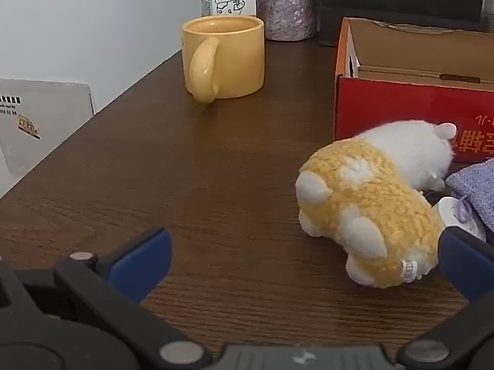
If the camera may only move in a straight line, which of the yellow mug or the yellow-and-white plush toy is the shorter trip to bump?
the yellow-and-white plush toy
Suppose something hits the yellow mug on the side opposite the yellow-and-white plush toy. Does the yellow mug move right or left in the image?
right
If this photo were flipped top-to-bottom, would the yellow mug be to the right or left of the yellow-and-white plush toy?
left
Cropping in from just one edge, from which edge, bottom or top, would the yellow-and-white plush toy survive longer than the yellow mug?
top
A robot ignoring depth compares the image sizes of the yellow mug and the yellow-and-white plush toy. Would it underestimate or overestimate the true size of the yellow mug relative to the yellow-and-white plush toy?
underestimate
